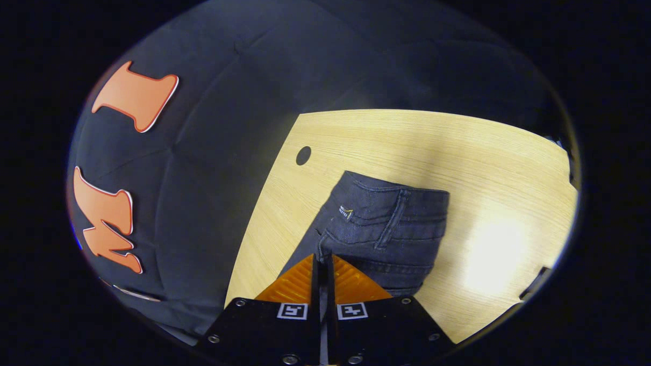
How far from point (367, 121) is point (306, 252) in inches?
12.36

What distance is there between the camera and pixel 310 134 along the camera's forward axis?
1.484 ft

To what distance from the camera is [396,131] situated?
0.878 ft

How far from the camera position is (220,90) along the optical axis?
1.033ft

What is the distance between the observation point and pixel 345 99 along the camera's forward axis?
0.56 meters

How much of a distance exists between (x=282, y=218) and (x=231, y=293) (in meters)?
0.51

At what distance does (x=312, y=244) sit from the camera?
292 mm

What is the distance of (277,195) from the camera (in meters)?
0.46

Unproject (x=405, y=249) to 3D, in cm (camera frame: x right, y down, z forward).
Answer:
(8.8, 8.1, 16.0)

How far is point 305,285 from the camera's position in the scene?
88 mm

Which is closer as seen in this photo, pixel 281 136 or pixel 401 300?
pixel 401 300

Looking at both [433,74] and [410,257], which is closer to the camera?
[410,257]

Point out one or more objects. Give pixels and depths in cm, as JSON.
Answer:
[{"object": "table", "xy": [404, 142], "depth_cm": 25.1}]

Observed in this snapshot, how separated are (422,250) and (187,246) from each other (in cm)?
62.1

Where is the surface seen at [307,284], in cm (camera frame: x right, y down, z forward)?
(-1.1, 7.1, 8.9)

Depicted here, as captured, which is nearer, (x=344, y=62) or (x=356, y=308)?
(x=356, y=308)

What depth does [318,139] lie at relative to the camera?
417 millimetres

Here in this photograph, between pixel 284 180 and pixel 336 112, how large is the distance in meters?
0.25
